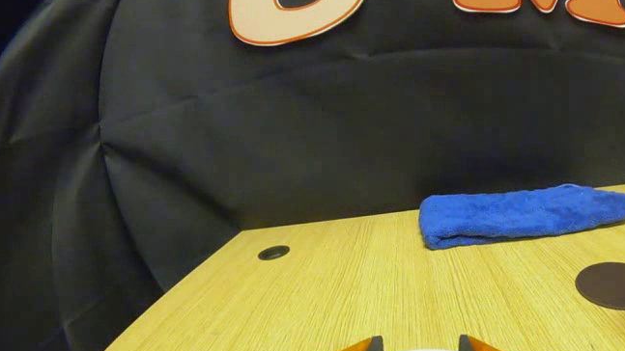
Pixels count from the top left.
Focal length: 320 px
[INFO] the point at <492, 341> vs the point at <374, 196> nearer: The point at <492, 341>.
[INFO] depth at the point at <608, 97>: 363 mm.
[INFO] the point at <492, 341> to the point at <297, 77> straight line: 554 mm.
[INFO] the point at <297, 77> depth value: 563 mm.
